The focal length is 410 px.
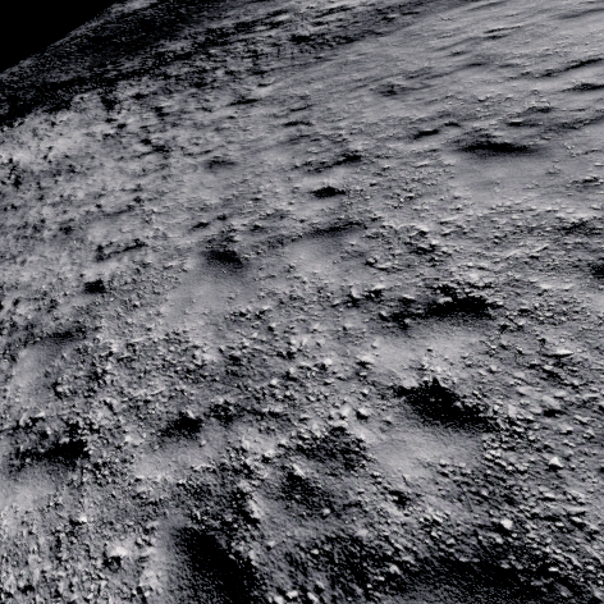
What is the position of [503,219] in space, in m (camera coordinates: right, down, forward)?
(2.20, -0.91, 4.48)

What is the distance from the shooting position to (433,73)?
8.83 meters

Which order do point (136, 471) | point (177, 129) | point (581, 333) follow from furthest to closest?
1. point (177, 129)
2. point (136, 471)
3. point (581, 333)

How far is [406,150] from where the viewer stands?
257 inches

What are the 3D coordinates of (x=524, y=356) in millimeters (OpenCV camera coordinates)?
(1723, 417, 3225)

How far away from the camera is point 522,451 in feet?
8.99

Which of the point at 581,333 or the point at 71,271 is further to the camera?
the point at 71,271

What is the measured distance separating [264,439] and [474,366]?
1816 mm

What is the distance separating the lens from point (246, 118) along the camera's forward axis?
11.4m

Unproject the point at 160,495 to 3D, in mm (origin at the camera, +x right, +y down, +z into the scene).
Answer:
(-1170, 1596, 3418)

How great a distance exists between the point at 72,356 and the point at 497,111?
286 inches

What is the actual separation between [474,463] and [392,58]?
11.2 m

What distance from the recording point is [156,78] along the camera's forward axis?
68.8 ft

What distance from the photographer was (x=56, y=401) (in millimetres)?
4815

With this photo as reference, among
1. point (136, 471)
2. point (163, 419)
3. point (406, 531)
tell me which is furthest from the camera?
point (163, 419)

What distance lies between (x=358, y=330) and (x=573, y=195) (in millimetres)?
2773

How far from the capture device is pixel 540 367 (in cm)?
311

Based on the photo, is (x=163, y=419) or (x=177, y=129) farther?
(x=177, y=129)

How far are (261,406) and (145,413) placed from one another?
4.30 ft

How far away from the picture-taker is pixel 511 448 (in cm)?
278

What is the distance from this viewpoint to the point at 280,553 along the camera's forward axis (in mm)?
2789

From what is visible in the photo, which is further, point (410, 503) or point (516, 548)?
point (410, 503)

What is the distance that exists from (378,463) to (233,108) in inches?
492
